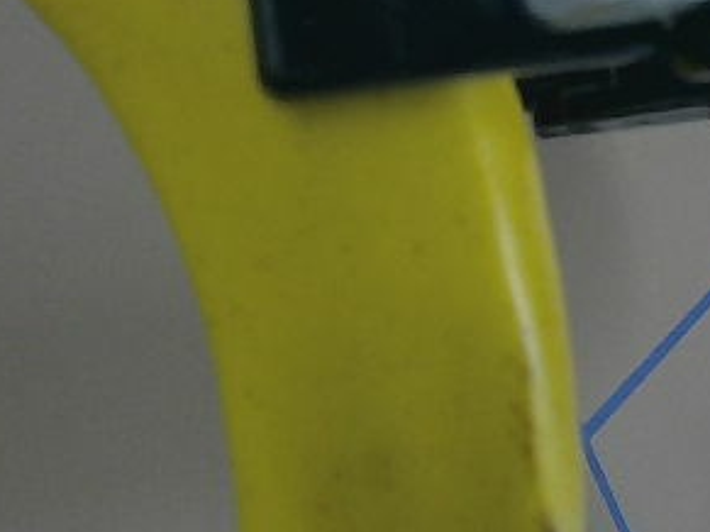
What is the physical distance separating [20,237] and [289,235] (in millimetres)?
405

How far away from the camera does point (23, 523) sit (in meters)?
0.47

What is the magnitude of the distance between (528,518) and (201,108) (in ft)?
0.18

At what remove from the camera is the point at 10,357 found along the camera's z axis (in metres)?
0.48

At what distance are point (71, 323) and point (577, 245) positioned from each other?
1.260ft

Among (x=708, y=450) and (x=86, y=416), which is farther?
(x=708, y=450)

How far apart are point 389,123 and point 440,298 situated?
19 millimetres

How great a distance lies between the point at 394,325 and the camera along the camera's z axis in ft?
0.38

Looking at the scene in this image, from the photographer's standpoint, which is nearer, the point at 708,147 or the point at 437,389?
the point at 437,389

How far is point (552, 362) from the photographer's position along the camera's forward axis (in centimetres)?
11.8

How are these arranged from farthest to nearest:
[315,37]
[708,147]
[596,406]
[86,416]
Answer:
[708,147] > [596,406] > [86,416] > [315,37]

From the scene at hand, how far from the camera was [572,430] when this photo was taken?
120mm

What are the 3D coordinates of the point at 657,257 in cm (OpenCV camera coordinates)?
(22.6, -0.6, 83.7)

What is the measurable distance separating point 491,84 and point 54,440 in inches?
16.17

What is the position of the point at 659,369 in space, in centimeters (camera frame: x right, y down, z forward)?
(21.7, 7.4, 80.7)

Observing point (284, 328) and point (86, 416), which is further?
point (86, 416)

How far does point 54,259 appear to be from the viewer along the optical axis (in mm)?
507

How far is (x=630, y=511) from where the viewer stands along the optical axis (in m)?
0.75

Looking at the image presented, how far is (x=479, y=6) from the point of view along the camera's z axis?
0.10m

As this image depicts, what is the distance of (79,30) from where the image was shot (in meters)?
0.12

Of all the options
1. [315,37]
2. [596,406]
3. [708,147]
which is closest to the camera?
[315,37]

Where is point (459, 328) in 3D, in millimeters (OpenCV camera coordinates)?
(11, 6, 116)
